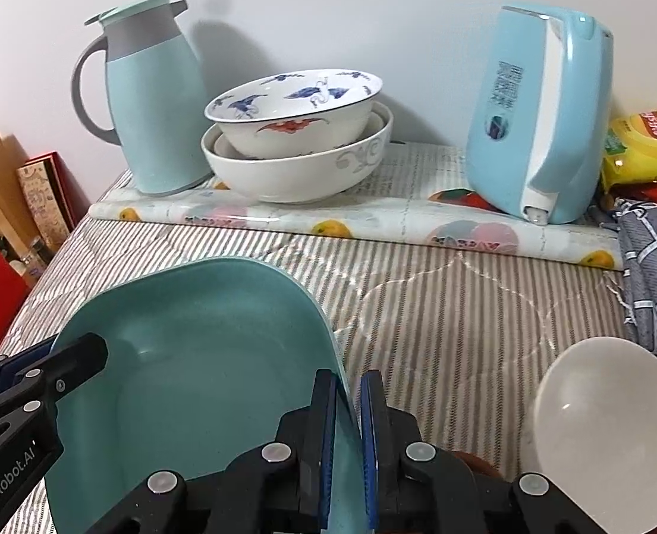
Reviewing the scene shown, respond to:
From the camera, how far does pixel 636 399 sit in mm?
165

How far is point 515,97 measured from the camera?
25.5 cm

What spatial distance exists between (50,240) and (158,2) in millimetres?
660

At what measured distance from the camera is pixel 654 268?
0.200 meters

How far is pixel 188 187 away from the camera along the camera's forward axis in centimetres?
41.7

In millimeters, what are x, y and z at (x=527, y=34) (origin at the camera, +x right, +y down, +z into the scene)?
(157, -193, 222)

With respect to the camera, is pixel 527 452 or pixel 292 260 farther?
pixel 292 260

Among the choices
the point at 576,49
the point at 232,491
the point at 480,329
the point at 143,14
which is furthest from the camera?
the point at 143,14

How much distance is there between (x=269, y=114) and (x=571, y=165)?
1.078 ft

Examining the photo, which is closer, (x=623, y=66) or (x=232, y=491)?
(x=232, y=491)

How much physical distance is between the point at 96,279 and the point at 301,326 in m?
0.319

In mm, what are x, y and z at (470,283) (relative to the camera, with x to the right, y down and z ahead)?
(115, 13, 282)

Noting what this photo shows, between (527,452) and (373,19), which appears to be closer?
(527,452)

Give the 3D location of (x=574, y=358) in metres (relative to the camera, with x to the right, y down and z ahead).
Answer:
(0.140, 0.051, 0.170)

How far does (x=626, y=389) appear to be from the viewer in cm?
17.0

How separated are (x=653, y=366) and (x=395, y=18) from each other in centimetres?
41.3

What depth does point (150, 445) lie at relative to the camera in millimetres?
132

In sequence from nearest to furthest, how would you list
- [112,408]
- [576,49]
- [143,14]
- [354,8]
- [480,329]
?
[112,408], [576,49], [480,329], [143,14], [354,8]

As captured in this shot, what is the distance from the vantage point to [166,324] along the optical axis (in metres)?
0.148

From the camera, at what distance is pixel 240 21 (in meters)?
0.375

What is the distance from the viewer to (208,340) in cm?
14.4

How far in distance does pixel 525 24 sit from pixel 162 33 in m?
0.354

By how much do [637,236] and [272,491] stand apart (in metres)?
0.313
